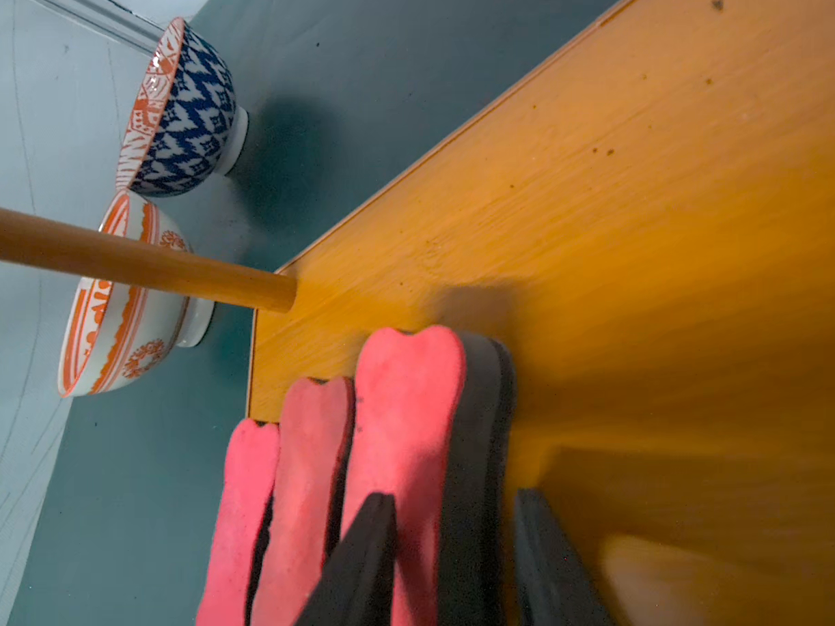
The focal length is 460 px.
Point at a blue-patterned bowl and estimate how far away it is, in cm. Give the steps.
Position in the image: (186, 131)
Edge pixels: (164, 196), (213, 49)
Size in the image = sqrt((213 - 164)^2 + (196 - 49)^2) = 155 px
Real size: about 9.3 cm
Depth = focal length * real size / size in the image = 460 * 9.3 / 155 = 27.6 cm
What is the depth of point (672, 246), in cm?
9.9
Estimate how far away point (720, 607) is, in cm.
7.9
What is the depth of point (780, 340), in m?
0.082
